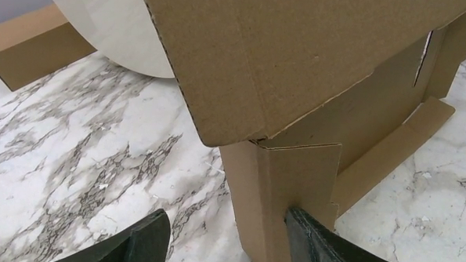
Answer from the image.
Only counting the approach direction, the box at (306, 79) is forward of the fingertip plane by 0.017 meters.
Looking down the gripper's axis, the fingertips are behind the cardboard at (37, 43) by 0.318 meters.
To be in line with the cardboard at (37, 43), the fingertips should slide 0.264 meters left.
Compared with the fingertips, the box at (306, 79) sits off to the side by 0.031 meters right.
